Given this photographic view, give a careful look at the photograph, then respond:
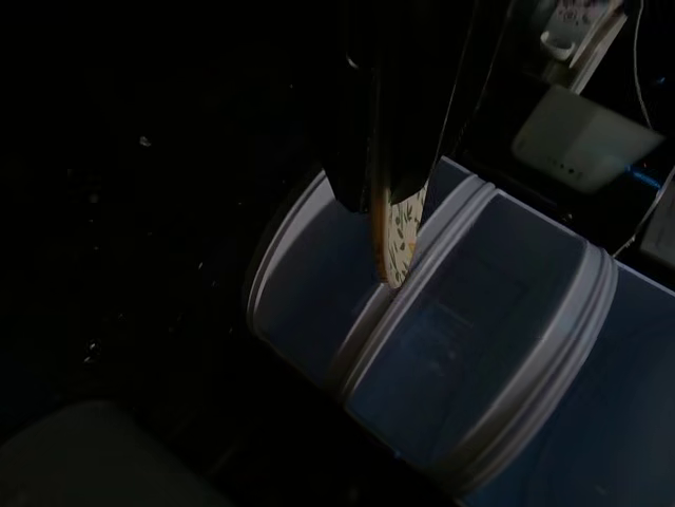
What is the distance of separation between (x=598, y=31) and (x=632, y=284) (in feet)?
1.684

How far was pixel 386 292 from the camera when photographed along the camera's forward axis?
27.5cm

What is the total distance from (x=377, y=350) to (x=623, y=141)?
1.357ft

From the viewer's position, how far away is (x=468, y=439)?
26.7 cm

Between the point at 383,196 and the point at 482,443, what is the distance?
23.4cm

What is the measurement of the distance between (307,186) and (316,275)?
7.1 cm

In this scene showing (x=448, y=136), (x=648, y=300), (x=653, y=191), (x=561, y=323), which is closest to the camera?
(x=448, y=136)

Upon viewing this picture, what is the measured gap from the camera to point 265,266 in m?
0.301

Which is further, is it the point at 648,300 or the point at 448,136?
the point at 648,300

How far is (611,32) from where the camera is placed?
25.59 inches

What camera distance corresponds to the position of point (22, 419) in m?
0.212

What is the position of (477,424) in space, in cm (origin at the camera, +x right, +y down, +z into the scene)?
(8.8, 10.4, 26.5)

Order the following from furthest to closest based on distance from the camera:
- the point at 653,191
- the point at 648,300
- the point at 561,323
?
the point at 653,191 → the point at 648,300 → the point at 561,323

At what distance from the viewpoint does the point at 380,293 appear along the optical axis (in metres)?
0.275

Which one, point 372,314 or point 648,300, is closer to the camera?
point 372,314

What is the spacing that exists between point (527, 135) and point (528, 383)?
0.340 metres

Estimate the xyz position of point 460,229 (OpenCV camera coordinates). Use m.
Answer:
(0.082, -0.021, 0.284)

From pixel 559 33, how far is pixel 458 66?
0.676 meters

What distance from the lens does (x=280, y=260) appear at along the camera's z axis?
0.307m

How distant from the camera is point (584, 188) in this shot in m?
0.476

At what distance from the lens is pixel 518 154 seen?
1.628 ft

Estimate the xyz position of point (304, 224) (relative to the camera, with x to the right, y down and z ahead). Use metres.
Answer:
(-0.026, -0.027, 0.305)

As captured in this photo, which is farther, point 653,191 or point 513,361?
point 653,191
